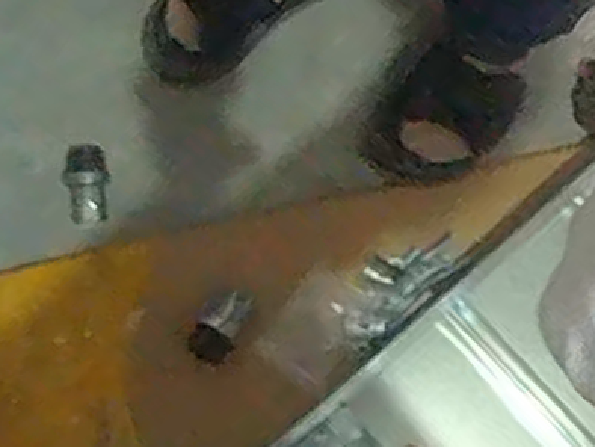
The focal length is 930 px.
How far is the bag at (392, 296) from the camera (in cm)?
80.5
